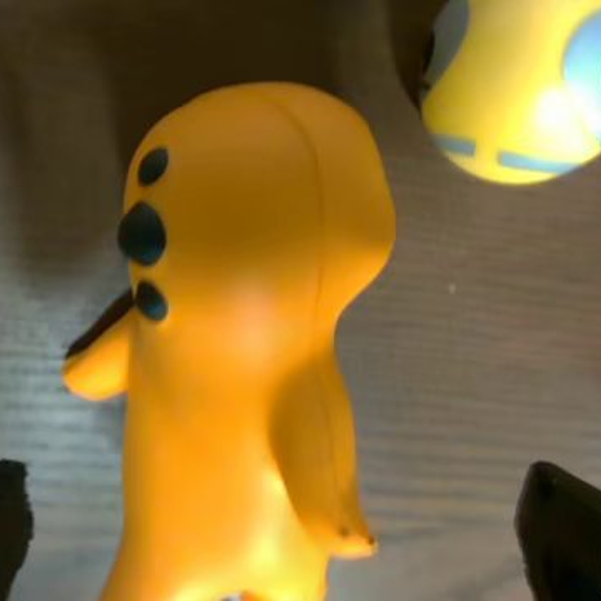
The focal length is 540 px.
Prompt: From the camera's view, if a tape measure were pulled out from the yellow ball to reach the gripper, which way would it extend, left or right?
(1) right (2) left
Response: 2

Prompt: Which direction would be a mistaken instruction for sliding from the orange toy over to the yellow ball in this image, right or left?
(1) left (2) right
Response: 1

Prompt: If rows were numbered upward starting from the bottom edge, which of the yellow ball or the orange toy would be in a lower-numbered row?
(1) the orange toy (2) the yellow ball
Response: 1

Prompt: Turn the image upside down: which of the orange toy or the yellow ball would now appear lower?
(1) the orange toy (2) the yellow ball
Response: 2

